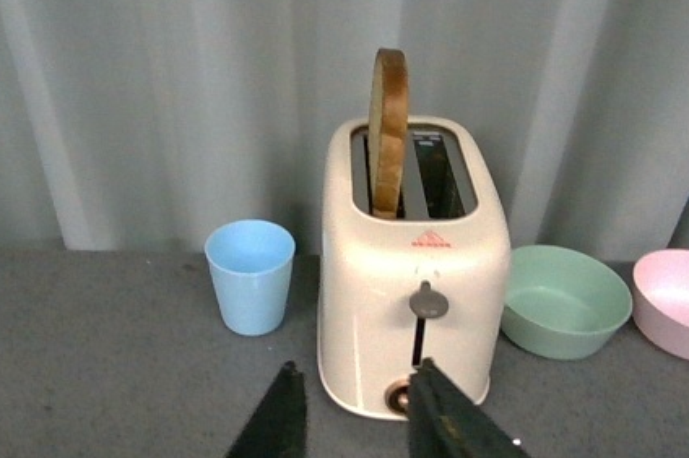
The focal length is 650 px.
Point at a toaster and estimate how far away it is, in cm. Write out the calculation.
Position in the image: (411, 285)
Endpoints: (321, 264), (508, 272)
Apparent span = sqrt((508 - 321)^2 + (272 - 264)^2) = 187 px
Real span ≈ 12.6 cm
Depth = focal length * real span / apparent span = 650 * 12.6 / 187 = 43.8 cm
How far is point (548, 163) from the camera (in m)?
0.613
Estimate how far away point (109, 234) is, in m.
0.700
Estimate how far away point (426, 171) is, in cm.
57.8
